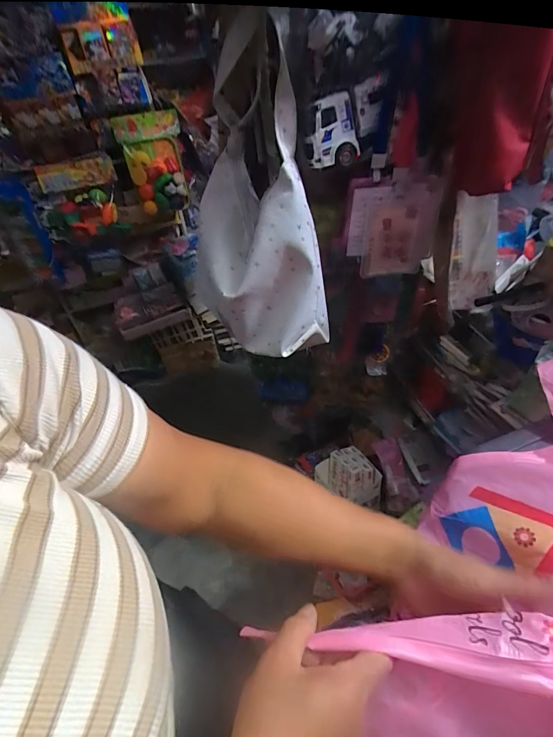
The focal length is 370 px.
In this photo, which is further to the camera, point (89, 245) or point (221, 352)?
point (221, 352)

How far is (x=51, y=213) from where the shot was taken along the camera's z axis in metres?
1.255

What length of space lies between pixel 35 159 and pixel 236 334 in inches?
41.56

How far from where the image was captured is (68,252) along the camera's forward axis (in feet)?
4.361

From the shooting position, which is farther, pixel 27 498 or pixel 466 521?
pixel 466 521

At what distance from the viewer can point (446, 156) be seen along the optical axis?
549 millimetres

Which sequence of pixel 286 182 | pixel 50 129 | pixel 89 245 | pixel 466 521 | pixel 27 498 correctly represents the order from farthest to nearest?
pixel 89 245, pixel 50 129, pixel 286 182, pixel 466 521, pixel 27 498

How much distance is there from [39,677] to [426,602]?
285 mm

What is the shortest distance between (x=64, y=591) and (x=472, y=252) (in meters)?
0.828

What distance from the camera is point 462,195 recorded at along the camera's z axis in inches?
26.81

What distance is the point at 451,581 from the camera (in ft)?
1.002

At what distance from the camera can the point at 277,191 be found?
497 mm

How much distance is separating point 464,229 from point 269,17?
521mm

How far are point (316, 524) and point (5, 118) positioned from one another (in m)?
1.439

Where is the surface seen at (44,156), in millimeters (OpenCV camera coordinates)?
(-727, -667, 1173)

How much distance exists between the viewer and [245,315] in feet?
1.918

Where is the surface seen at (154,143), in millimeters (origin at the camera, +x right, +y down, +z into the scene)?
(-388, -716, 1190)

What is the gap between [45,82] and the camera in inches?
41.61

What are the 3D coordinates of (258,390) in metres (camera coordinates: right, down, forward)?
(-0.046, 0.056, 0.965)

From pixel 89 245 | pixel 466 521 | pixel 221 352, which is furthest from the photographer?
pixel 221 352

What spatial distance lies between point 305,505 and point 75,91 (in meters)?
1.347

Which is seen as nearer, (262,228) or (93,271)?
(262,228)

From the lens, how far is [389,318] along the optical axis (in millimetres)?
735
